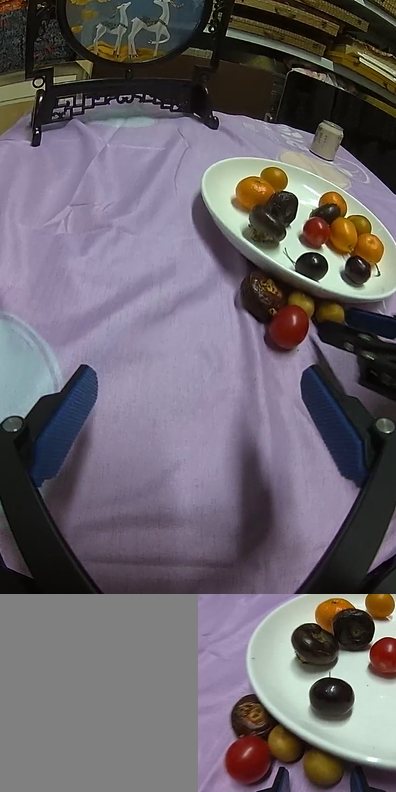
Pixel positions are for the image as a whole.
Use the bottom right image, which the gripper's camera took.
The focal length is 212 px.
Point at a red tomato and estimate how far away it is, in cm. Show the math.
Location: (248, 758)
Edges: (239, 737), (256, 783)
Span in pixels = sqrt((256 - 239)^2 + (783 - 737)^2) = 49 px
True span: about 3.1 cm
Depth = focal length * true span / span in pixels = 212 * 3.1 / 49 = 13.4 cm
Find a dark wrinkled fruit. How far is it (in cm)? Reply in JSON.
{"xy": [251, 716], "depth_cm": 14.5}
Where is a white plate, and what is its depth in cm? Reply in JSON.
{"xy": [392, 761], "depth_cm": 10.2}
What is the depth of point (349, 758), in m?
0.105
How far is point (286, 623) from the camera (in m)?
0.215
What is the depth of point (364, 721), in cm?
15.0
